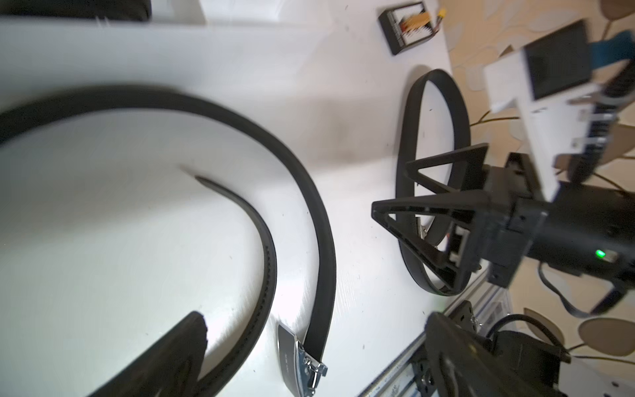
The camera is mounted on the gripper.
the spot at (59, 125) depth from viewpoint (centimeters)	16.9
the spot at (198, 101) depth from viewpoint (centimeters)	22.0
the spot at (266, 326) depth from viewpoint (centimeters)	23.9
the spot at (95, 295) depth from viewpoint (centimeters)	17.2
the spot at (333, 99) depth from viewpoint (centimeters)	31.5
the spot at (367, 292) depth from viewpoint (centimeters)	31.8
